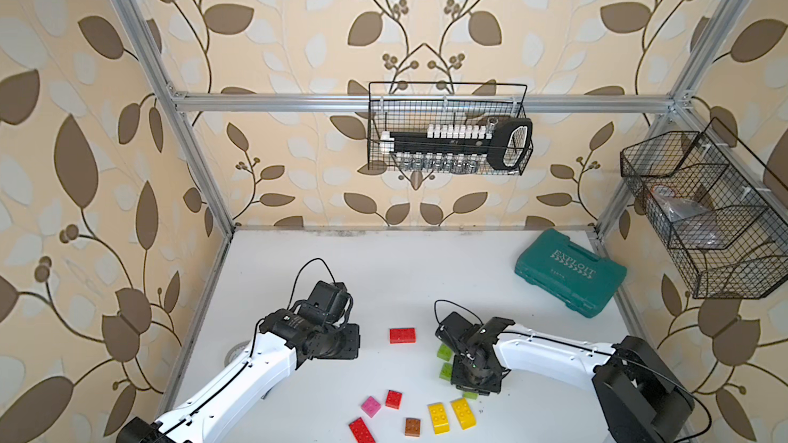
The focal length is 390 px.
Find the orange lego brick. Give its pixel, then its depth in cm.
(412, 426), 83.7 cm
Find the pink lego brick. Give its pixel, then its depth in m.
(371, 405), 0.867 m
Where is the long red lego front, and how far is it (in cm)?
(358, 427), 83.5 cm
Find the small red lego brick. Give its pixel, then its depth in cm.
(394, 399), 87.4 cm
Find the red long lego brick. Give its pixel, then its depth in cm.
(399, 335), 97.3 cm
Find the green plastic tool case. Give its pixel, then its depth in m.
(574, 275), 1.050 m
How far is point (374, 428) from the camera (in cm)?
85.2
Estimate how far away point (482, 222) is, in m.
1.247
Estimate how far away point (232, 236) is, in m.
1.223
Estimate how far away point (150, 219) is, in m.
0.917
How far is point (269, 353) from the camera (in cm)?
53.0
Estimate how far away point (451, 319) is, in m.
0.754
